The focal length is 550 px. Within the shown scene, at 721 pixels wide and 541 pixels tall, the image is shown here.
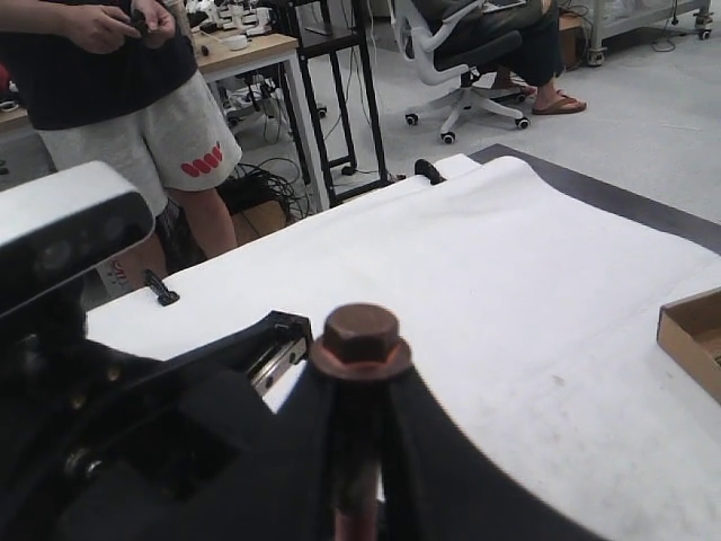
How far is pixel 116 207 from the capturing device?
179 mm

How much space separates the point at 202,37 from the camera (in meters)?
1.92

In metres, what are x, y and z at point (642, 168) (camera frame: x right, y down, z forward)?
(1.132, -0.309, 2.223)

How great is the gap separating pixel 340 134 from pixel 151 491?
2832 mm

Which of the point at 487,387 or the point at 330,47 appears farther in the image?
the point at 330,47

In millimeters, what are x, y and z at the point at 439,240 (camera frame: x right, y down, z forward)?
(98, -6, 674)

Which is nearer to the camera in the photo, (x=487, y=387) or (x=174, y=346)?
(x=487, y=387)

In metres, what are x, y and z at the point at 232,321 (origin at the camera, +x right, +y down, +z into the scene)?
(-0.140, 0.084, 0.606)

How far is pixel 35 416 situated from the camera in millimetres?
172

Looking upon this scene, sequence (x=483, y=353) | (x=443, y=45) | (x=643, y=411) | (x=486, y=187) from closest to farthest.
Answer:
(x=643, y=411), (x=483, y=353), (x=486, y=187), (x=443, y=45)

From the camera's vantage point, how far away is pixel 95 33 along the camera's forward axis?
37.49 inches

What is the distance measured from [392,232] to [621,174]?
1.83 meters

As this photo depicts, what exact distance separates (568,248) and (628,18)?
3.35 metres

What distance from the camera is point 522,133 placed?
2.69 metres

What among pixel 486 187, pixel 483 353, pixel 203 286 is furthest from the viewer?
pixel 486 187

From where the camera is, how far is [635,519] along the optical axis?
1.198ft

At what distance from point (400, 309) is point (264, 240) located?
0.25 metres

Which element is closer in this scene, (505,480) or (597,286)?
(505,480)

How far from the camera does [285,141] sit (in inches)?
117.25

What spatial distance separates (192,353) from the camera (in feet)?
0.66

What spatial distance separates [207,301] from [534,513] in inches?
24.20

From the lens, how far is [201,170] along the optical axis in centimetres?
129.3

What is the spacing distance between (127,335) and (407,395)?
0.59 meters
